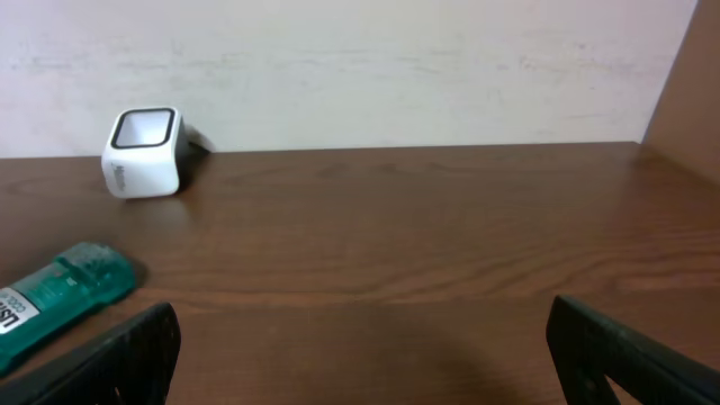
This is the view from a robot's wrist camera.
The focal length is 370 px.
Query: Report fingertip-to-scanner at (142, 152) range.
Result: 18 in
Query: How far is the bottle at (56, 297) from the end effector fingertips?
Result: 12 in
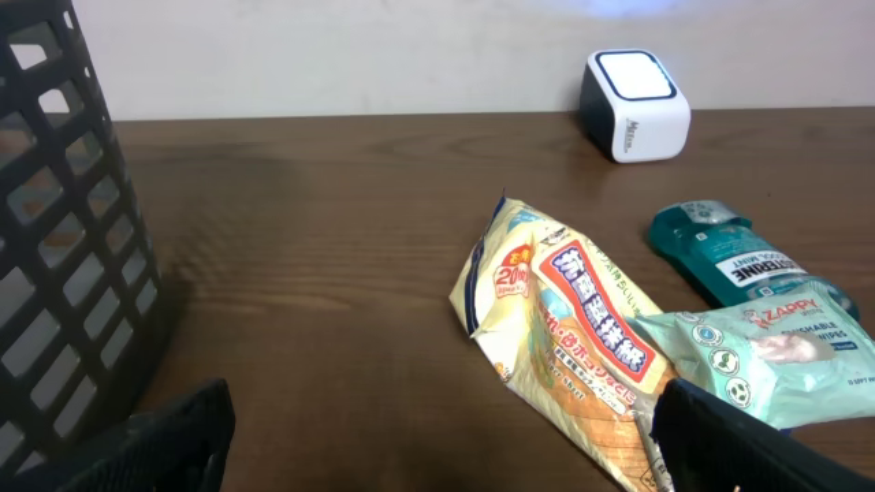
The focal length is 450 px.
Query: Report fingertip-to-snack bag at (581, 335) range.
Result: 6 in
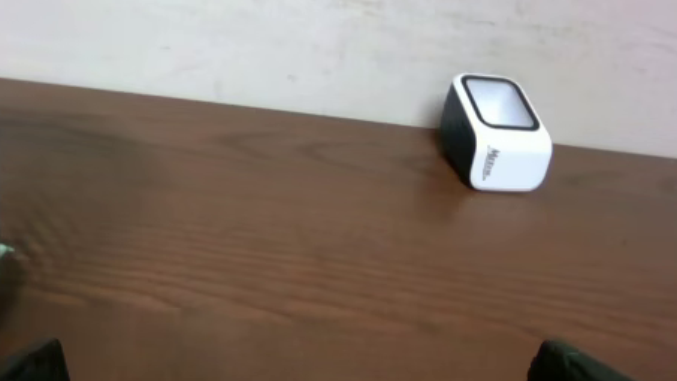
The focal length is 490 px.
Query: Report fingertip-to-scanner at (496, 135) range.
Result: 17 in
